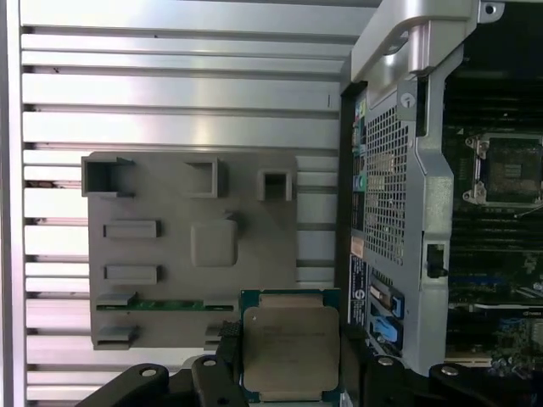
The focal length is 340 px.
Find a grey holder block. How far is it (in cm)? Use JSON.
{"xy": [115, 275], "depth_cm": 34.0}
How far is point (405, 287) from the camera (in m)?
0.213
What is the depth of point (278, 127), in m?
0.353
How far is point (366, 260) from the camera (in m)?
0.295
